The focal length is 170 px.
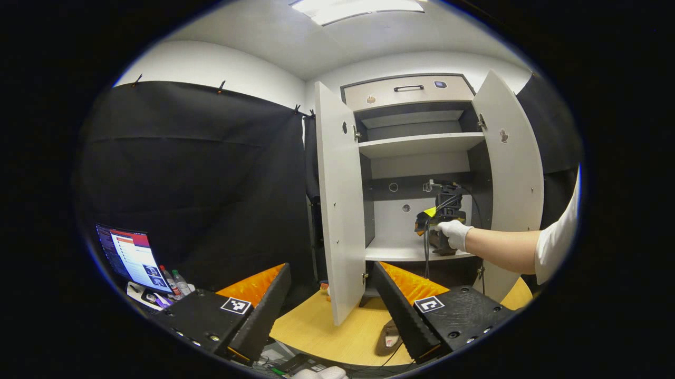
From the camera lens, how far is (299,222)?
1119 millimetres

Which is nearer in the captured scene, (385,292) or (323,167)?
(385,292)

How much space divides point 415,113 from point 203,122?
0.982 metres

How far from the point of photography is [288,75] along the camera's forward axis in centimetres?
134.4

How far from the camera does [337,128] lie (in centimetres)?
39.9

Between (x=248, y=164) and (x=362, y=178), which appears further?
(x=248, y=164)

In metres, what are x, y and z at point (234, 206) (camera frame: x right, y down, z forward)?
(-0.533, 0.093, 0.763)

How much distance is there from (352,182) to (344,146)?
11.7 cm

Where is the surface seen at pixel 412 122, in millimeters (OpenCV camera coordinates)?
(336, -343, 645)

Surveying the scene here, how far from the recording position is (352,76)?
137.0 cm

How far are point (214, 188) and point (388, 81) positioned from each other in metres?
0.934

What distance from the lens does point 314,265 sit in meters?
1.186

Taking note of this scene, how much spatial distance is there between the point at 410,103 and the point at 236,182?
2.917 feet

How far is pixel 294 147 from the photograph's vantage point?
111.7 cm

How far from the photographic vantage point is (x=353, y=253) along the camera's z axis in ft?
1.467

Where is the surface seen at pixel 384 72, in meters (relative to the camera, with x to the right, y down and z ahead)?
(0.469, -1.330, 1.242)

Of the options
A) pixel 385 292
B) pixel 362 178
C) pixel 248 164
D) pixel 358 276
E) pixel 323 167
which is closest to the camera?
pixel 385 292

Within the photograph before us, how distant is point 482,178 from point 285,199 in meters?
1.073

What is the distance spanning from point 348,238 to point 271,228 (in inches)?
26.66

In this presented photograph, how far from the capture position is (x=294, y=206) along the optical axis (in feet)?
3.593

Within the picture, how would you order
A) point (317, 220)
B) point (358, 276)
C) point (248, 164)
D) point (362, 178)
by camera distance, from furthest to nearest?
point (317, 220), point (248, 164), point (362, 178), point (358, 276)

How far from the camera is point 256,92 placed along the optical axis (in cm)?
105.0

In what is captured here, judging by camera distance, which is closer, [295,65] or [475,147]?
[475,147]
